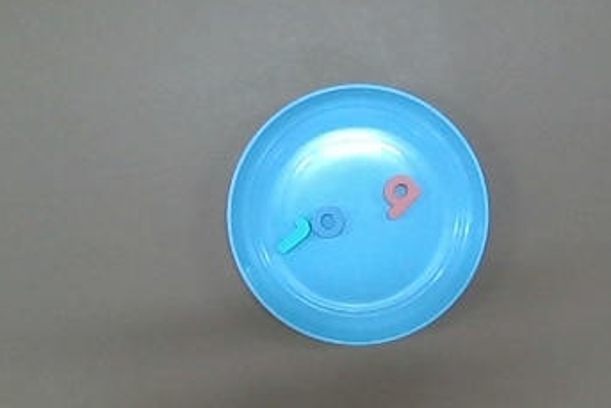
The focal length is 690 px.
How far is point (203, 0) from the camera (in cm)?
52.1
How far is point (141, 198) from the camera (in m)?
0.54
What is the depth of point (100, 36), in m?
0.52
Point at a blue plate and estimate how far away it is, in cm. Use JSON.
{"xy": [360, 305], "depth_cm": 54.4}
